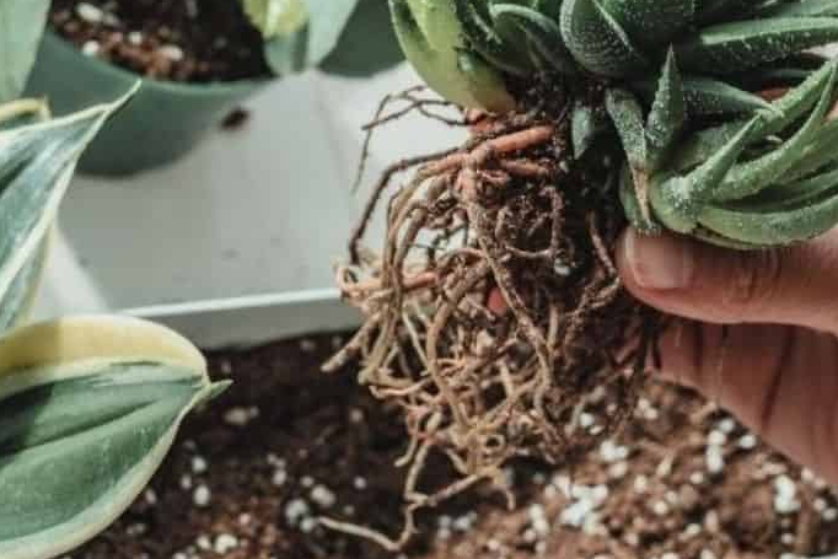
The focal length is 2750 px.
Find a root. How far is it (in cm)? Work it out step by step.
Location: (494, 304)
Edge pixels: (484, 480), (503, 118)
Size in the image = √((503 - 484)² + (480 - 118)²) = 362 px
Real size ≈ 8.2 cm
Distance from the camera = focal length · real size / size in the image = 2750 · 8.2 / 362 = 62.3 cm
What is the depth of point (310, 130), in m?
0.809
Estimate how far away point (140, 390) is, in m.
0.609
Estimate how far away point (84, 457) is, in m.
0.603
